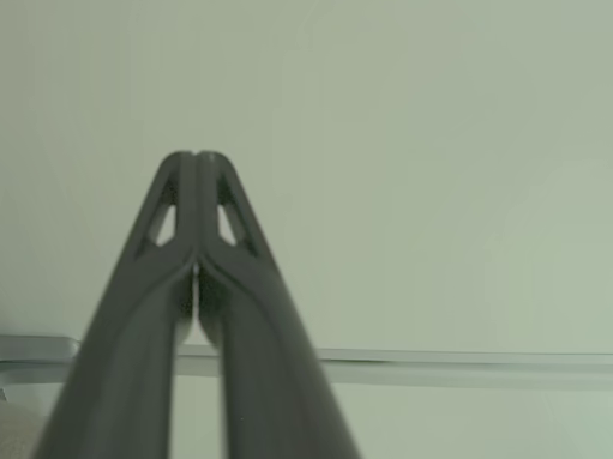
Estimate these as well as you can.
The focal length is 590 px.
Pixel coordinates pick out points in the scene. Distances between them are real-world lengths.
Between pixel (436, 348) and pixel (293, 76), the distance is 19.1in.
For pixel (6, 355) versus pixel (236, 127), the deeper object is pixel (6, 355).
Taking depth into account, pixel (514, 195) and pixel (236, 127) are 12.8in apart.
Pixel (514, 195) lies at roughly 28.7in from the camera.
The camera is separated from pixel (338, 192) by 28.2in.
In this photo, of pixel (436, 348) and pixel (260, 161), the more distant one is pixel (436, 348).
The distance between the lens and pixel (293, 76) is 24.0in.
